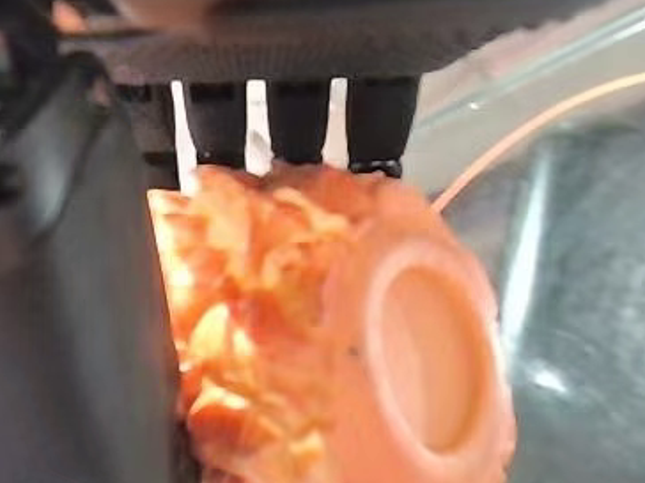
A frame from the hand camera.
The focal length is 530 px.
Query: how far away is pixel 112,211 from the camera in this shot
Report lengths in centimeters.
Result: 5.7 cm
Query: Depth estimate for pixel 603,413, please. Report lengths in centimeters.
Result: 22.9 cm
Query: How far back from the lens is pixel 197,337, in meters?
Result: 0.091 m
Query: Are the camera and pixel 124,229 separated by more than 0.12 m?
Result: No
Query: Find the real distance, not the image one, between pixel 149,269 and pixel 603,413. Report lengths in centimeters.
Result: 21.7 cm
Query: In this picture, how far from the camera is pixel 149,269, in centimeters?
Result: 6.7 cm
